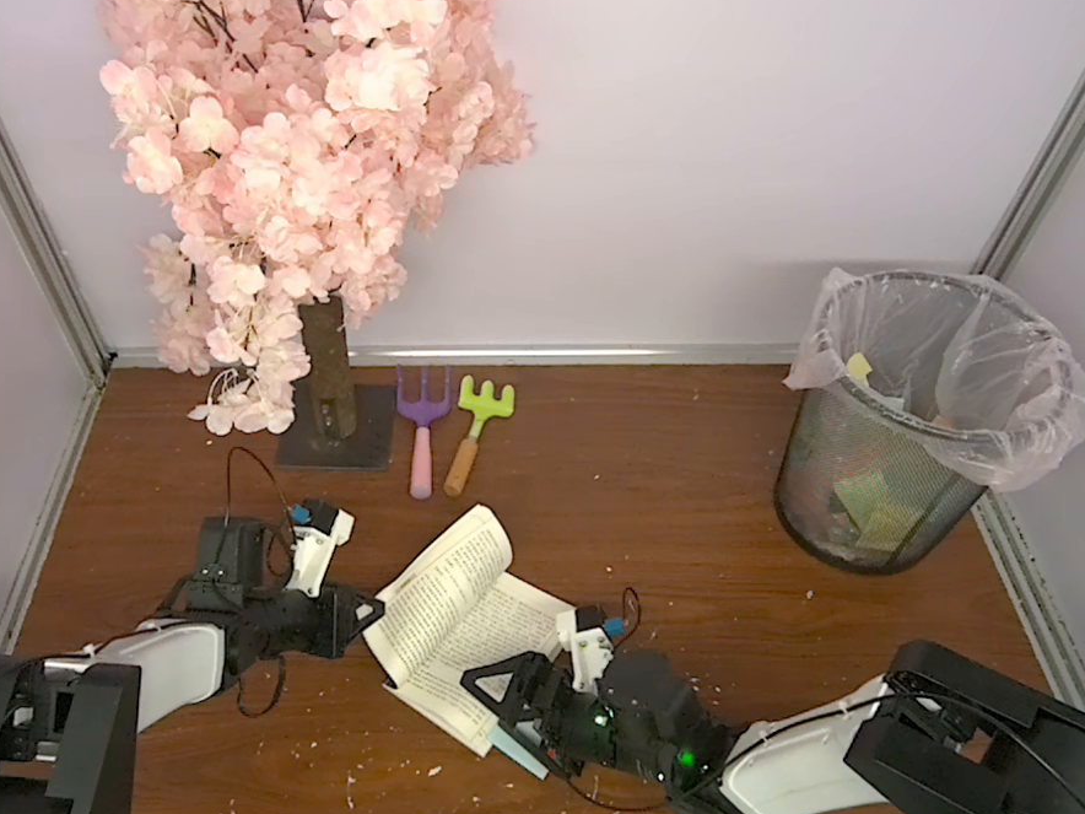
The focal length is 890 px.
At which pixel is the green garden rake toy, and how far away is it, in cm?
(481, 404), 117.6 cm
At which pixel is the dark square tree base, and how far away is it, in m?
(368, 445), 1.146 m
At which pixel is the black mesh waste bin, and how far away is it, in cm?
(863, 485), 94.0 cm
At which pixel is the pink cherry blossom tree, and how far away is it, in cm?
(287, 107), 68.8 cm
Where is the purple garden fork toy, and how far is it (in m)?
(422, 413), 1.169 m
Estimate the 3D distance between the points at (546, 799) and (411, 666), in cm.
18.4
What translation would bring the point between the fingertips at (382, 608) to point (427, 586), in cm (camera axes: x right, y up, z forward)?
4.7, 2.3, 0.2
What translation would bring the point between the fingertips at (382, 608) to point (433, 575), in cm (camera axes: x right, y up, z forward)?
5.4, 3.4, 0.4
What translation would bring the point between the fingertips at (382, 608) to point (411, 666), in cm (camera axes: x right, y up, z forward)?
3.2, -5.4, -2.3
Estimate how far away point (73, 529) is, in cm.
108.3
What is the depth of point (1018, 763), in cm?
48.7
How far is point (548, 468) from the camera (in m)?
1.117
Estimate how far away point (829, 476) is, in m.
0.935
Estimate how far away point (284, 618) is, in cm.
81.7
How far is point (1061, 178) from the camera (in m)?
1.007
